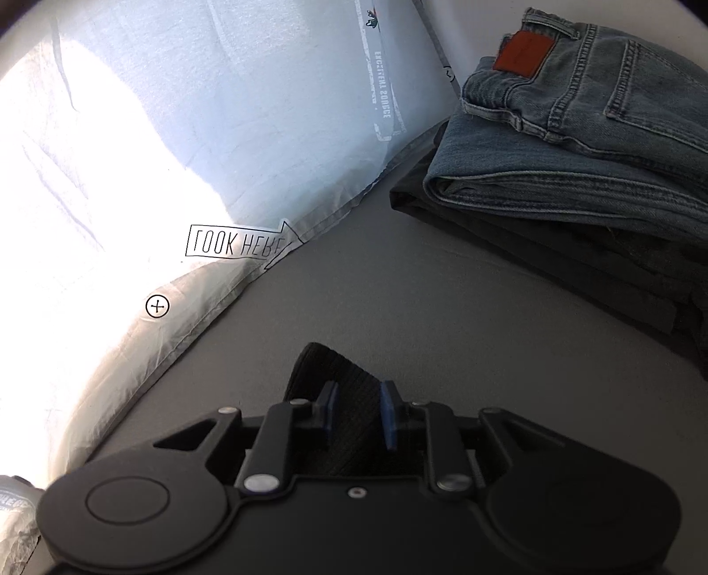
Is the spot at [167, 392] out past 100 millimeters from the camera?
yep
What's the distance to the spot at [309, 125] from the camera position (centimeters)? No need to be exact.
32
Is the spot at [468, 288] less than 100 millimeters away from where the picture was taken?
nope
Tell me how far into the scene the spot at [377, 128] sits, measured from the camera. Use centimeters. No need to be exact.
36
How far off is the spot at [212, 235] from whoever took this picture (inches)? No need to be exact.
13
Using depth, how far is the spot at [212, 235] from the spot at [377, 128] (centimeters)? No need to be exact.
23
